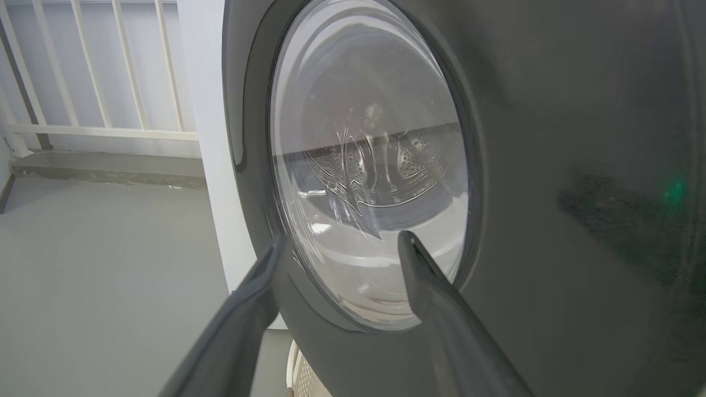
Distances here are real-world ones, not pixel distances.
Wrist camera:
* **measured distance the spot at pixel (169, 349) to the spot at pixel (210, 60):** 22.4 inches
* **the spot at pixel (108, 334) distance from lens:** 22.5 inches
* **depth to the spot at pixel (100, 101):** 45.1 inches
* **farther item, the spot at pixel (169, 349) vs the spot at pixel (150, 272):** the spot at pixel (150, 272)
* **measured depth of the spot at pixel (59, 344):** 21.1 inches
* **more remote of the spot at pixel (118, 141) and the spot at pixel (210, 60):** the spot at pixel (118, 141)
